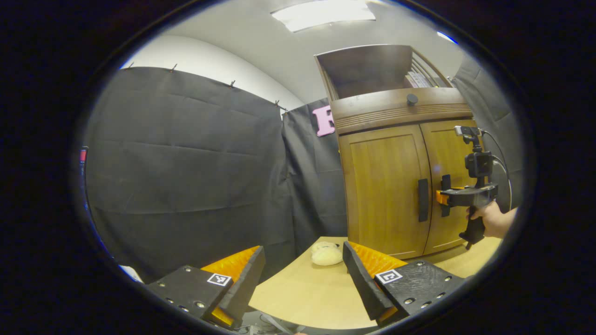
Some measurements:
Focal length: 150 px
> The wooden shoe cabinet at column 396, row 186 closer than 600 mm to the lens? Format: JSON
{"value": true}
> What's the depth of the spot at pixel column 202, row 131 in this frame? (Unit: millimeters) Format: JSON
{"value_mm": 980}
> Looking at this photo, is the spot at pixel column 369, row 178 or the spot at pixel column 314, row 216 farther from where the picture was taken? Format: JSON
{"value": "spot at pixel column 314, row 216"}
